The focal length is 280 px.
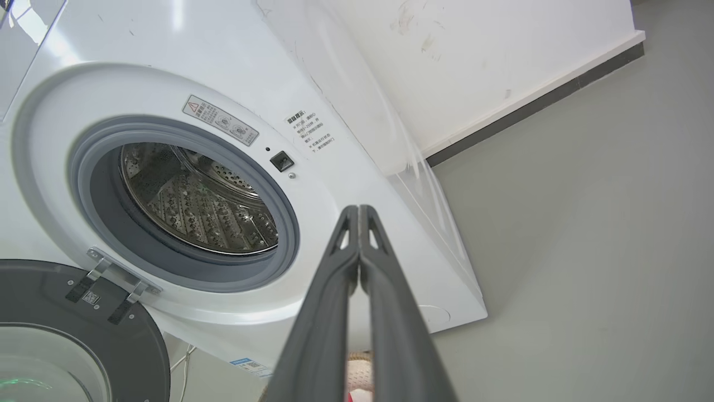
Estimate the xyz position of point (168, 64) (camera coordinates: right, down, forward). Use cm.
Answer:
(-18.0, -13.0, 26.1)

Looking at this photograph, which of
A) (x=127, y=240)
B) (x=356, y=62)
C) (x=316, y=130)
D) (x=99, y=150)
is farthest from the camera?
(x=356, y=62)

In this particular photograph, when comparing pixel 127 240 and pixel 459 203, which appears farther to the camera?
pixel 459 203

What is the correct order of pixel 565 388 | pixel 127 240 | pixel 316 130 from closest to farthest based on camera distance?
pixel 316 130 < pixel 565 388 < pixel 127 240

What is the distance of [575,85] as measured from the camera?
792 mm

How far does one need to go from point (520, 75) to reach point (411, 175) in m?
0.572

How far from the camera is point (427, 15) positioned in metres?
0.717

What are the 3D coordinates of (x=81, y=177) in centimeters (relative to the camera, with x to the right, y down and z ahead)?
(-38.2, -2.9, 36.9)

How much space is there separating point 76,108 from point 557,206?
846 millimetres

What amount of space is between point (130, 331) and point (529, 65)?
1.129m

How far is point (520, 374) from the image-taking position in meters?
0.439

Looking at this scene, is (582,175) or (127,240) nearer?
(127,240)

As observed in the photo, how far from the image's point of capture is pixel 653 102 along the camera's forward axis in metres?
0.625

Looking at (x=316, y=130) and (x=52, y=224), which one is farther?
(x=52, y=224)

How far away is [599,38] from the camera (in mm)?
713

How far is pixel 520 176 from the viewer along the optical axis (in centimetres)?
73.4

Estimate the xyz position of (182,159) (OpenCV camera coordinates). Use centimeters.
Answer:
(-48.7, -11.0, 76.9)

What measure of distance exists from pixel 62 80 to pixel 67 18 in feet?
0.252

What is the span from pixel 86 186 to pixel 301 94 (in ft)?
1.180

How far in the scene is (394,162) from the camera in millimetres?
418

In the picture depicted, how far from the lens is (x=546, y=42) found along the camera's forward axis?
28.77 inches

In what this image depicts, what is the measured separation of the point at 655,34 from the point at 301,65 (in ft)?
3.724

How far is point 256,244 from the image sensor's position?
0.760 m
